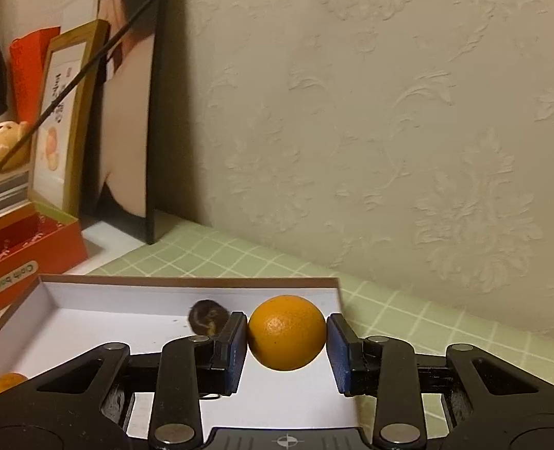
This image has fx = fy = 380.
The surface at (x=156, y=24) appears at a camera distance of 443mm.
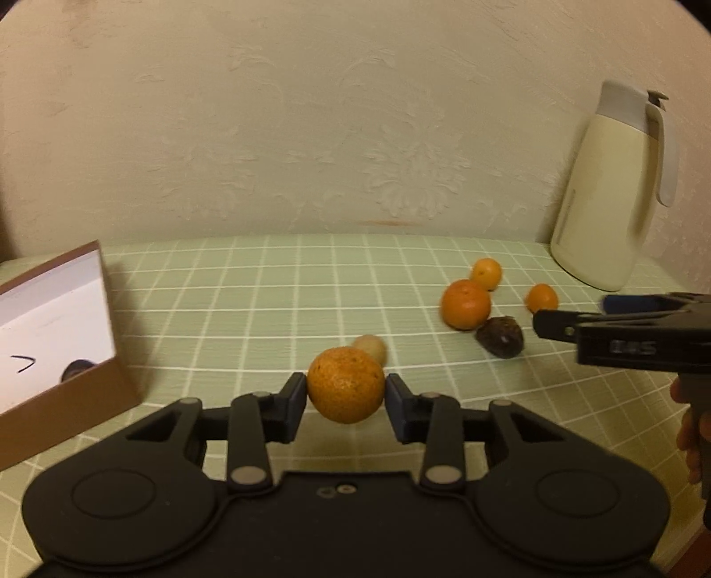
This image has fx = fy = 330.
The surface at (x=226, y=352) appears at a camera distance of 235mm.
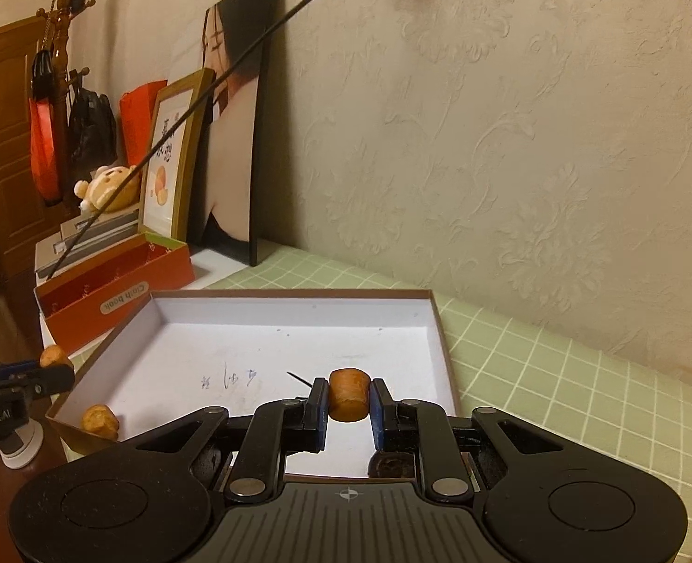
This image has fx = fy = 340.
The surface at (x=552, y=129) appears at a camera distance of 280mm.
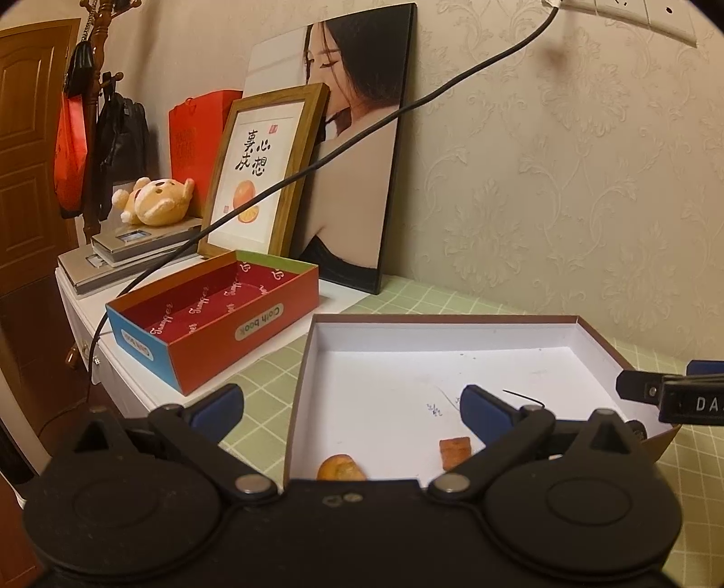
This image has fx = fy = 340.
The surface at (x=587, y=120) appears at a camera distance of 330mm.
